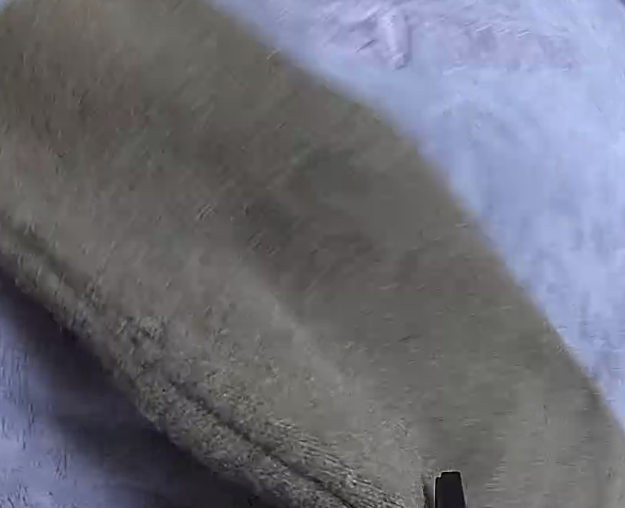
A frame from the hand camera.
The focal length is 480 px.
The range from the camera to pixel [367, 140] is 13.9 centimeters.
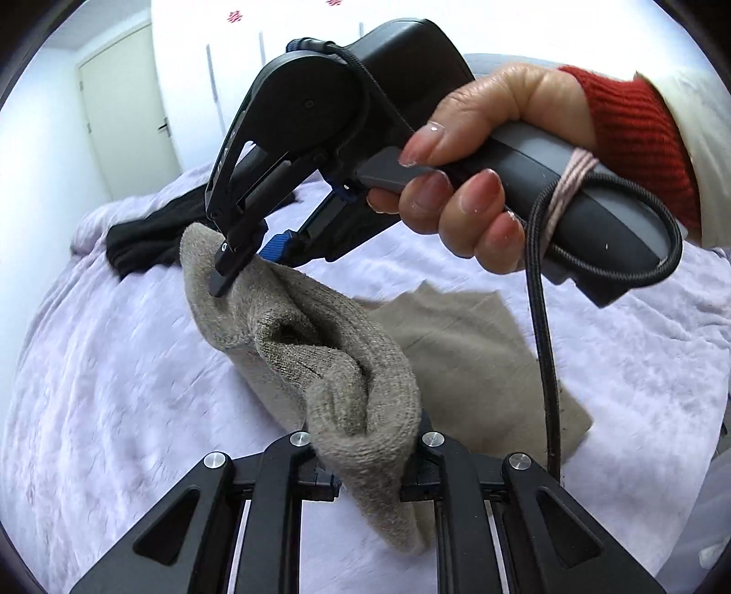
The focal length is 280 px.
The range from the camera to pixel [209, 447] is 24.6 centimeters.
